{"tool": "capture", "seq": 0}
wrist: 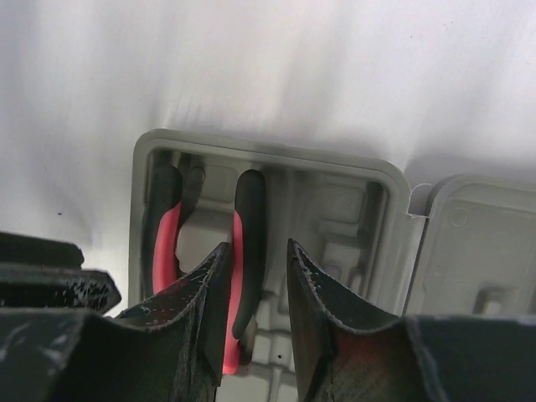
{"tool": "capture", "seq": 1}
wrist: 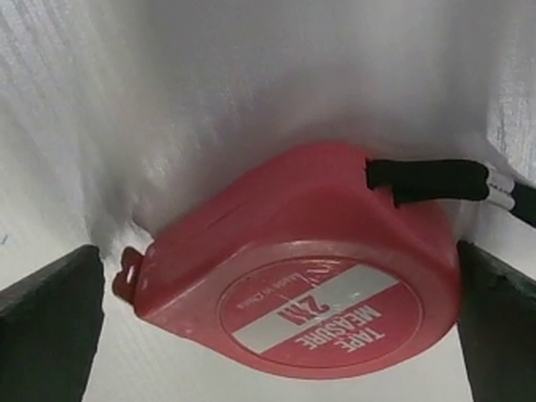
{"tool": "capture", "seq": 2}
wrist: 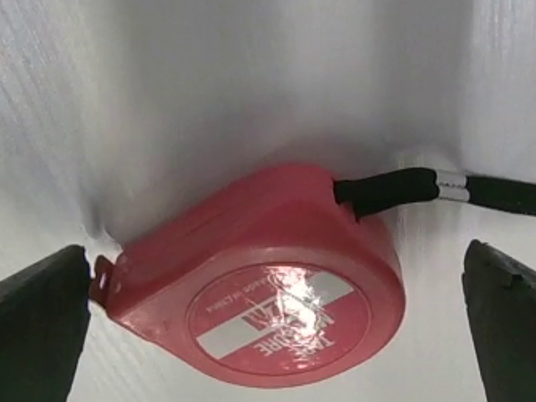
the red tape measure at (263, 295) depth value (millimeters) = 135
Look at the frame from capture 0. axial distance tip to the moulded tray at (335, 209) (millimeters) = 17
